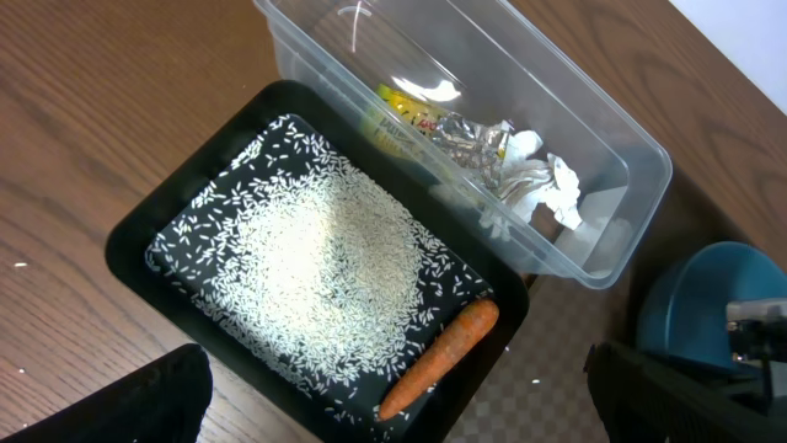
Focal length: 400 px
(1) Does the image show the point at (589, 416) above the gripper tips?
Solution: No.
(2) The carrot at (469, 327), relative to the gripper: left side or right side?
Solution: From what I can see, right.
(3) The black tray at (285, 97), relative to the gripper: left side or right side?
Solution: From what I can see, left.
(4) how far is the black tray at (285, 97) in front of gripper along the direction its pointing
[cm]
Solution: About 26.1 centimeters along the axis.
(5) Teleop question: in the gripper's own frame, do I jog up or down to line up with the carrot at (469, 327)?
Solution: Shift down.
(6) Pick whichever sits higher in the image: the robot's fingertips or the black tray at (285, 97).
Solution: The black tray at (285, 97) is higher in the image.
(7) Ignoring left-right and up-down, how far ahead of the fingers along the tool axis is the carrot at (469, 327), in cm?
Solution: Close to 18.0 centimeters.
